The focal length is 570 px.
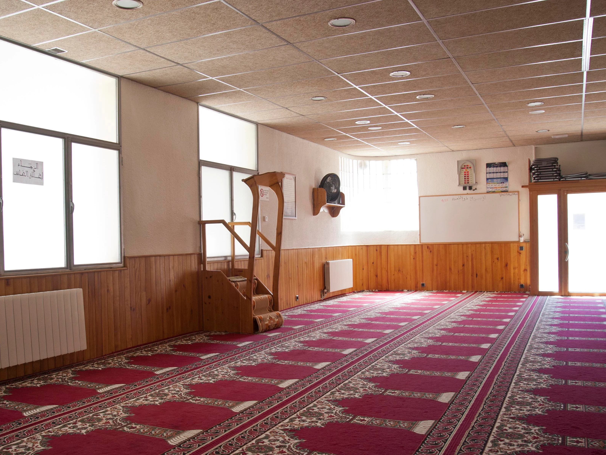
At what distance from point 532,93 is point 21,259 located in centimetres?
627

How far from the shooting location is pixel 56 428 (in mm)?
3482

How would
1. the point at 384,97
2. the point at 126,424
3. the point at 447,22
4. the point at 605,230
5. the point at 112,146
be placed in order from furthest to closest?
the point at 605,230
the point at 384,97
the point at 112,146
the point at 447,22
the point at 126,424

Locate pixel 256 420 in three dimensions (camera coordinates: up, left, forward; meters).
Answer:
(-1.23, 0.30, 3.62)

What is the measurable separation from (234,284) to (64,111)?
113 inches

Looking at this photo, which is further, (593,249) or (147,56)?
(593,249)

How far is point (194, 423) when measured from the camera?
11.7 feet

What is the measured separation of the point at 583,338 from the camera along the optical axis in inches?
253

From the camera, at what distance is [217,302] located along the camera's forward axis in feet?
23.4

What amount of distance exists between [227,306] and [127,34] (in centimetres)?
349

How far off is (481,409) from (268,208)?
5527mm

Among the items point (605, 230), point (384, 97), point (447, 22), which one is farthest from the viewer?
point (605, 230)

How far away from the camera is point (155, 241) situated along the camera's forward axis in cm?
657

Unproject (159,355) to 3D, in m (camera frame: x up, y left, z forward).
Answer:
(-1.31, 1.47, 5.75)

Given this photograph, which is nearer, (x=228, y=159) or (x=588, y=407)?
(x=588, y=407)

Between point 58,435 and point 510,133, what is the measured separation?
9024mm

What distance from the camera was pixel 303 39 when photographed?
16.9 ft

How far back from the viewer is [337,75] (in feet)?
20.7

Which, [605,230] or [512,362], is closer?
[512,362]

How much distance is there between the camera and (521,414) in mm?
3705

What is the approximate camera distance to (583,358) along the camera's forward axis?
5398 millimetres

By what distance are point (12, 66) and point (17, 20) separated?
2.22 ft

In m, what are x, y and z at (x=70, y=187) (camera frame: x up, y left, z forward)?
(0.40, 2.31, 5.51)
